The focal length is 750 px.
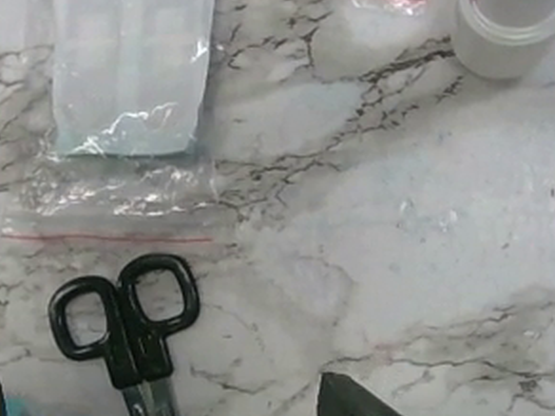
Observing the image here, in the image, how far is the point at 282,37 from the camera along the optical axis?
0.29 meters

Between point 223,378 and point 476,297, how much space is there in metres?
0.10

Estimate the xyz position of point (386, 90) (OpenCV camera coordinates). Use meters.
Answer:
(0.039, -0.042, 0.286)

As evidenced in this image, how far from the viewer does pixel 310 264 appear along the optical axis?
0.28 metres

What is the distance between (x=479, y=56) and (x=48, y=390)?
203mm

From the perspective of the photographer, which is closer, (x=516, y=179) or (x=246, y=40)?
(x=516, y=179)

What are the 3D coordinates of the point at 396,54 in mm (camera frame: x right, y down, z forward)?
(42, -55, 287)

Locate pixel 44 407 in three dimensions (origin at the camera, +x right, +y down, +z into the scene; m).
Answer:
(-0.094, 0.080, 0.287)

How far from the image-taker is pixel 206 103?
11.67 inches

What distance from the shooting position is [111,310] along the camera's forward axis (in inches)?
11.32

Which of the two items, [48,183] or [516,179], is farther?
[48,183]

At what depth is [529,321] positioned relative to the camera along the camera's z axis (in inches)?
10.58

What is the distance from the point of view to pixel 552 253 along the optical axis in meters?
0.27

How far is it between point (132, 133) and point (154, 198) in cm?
2.7

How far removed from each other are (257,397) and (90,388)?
0.225 ft

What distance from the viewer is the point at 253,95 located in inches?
11.57

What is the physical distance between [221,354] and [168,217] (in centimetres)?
5.8

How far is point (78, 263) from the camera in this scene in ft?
0.97

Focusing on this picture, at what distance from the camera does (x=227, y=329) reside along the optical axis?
28.5 centimetres

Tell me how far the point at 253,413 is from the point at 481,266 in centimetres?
9.9
